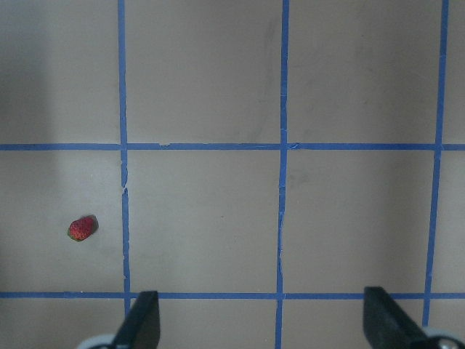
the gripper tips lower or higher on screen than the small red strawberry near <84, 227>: lower
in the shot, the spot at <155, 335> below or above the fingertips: below
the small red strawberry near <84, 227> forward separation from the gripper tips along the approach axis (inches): 13.4
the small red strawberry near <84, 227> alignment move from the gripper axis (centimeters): left by 23.9 / down by 5.5
